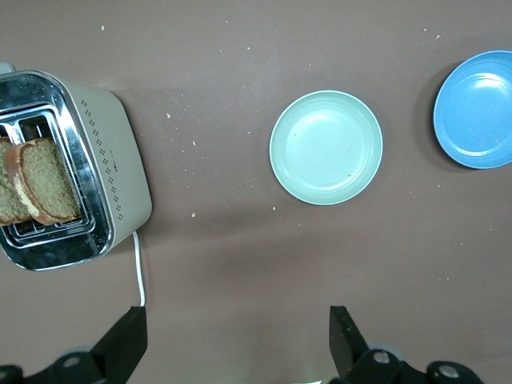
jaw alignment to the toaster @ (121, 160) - left: 19.7cm, then up: 8.8cm
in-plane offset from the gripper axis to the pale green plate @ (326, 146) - right: 13.1cm, then up: 11.4cm
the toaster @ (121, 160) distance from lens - 46.4cm
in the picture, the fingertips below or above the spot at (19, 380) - above
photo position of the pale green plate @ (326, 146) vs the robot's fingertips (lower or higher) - higher
